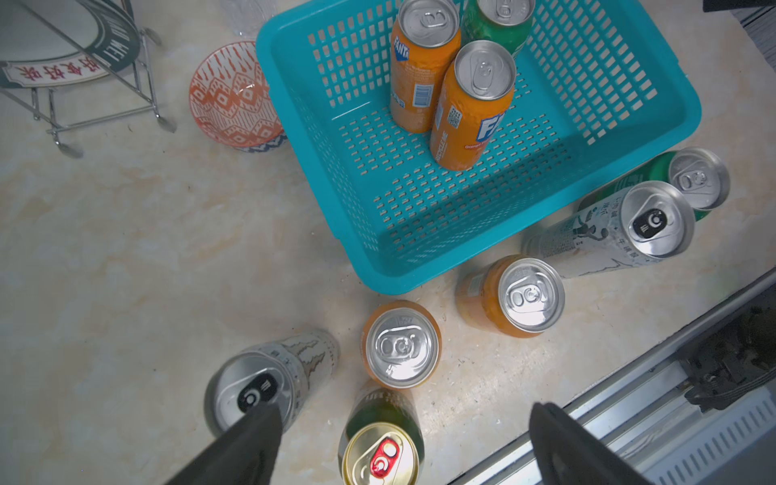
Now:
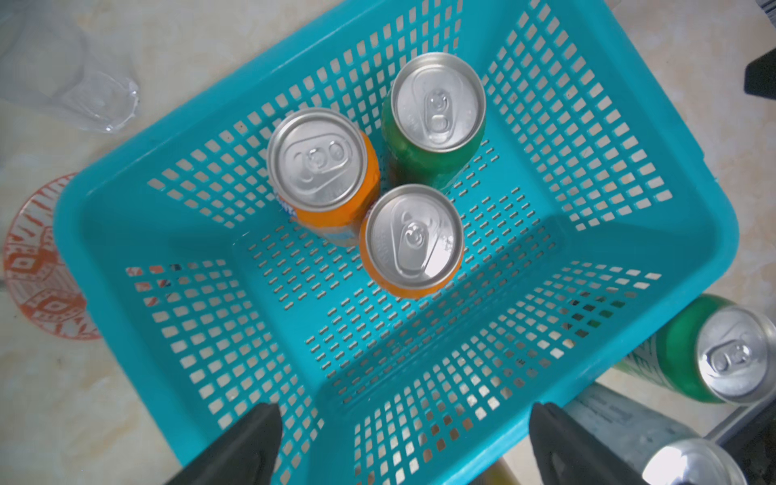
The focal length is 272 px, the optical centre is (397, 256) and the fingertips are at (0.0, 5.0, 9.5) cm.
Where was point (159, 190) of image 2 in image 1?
[310, 46]
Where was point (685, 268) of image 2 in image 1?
[662, 134]
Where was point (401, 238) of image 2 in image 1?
[477, 68]
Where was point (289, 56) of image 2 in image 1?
out of view
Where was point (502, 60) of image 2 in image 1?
[541, 12]
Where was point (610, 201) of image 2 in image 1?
[614, 110]
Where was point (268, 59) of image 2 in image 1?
out of view
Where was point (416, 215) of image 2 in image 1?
[486, 58]
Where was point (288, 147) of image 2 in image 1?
[412, 10]
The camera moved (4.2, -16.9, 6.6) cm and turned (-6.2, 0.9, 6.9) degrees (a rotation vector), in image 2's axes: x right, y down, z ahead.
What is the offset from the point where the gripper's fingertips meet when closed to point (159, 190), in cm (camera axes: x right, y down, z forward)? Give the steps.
Match in image 1: (310, 46)
Lens distortion: small, but non-square pixels can throw off triangulation
Estimated depth ≈ 17.7 cm
Right of the camera ≈ -15.6 cm
Down from the camera ≈ -4.0 cm
From the fingertips = (right, down, depth) − fingertips = (-15.6, -4.0, 17.7) − (0.0, 5.0, 9.5) = (-15.6, -9.0, 8.2) cm
Between the fingers? no
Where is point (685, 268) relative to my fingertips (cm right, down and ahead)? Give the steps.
Match in image 1: (662, 134)
Lens distortion: small
Corrected for the turn = (662, 134) rotated by (6.2, -0.9, -6.9) degrees = (651, 66)
Shift in y = 66 − 268 = -202 px
Pixels from centre = 66 − 256 = -190 px
Depth = (focal length × move down − pixels from centre × move ahead) / shift = (272 × (-16.9) − (-190) × 6.6) / (-202) = (-4596.8 − (-1254)) / (-202) = -3342.8 / (-202) = 16.5 cm
Right of the camera ≈ 17.6 cm
Down from the camera ≈ 0.6 cm
From the fingertips = (right, down, depth) − fingertips = (17.6, 0.6, 16.5) − (0.0, 5.0, 9.5) = (17.6, -4.4, 7.0) cm
Between the fingers? no
